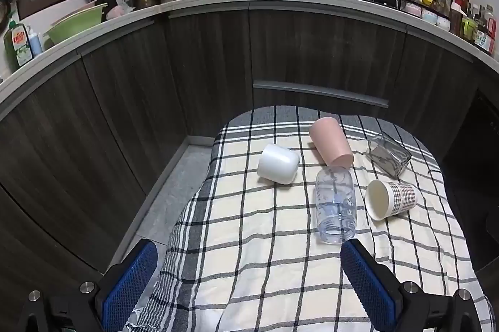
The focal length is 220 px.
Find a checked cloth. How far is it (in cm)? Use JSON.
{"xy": [254, 306], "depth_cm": 27.0}
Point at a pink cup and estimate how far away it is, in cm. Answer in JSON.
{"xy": [326, 134], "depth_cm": 42.9}
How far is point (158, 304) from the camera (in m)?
0.23
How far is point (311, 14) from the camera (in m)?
0.59
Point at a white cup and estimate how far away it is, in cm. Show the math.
Pixel: (278, 163)
Edges: (260, 158), (296, 171)
Apparent size = sqrt((296 - 260)**2 + (171 - 158)**2) = 38 px
True size ~ 6.8 cm
Distance from the camera = focal length * true size / apparent size = 220 * 6.8 / 38 = 39.4 cm
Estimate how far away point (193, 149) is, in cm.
123.7
